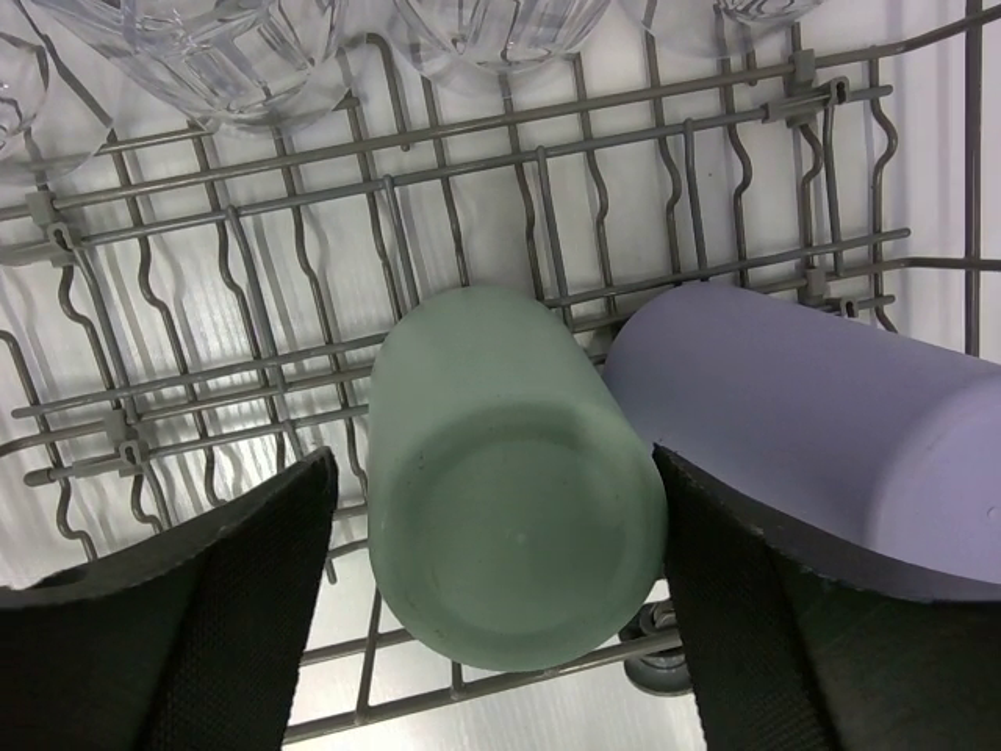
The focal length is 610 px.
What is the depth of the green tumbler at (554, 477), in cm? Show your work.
True size ≈ 5.7 cm
Edges: (370, 481), (657, 475)
Size in the image = sqrt((657 - 370)^2 + (481 - 475)^2) = 287 px
Depth = focal length * true size / size in the image = 610 * 5.7 / 287 = 12.1 cm
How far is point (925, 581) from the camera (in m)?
0.069
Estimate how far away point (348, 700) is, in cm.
28.4
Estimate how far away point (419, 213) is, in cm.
23.7
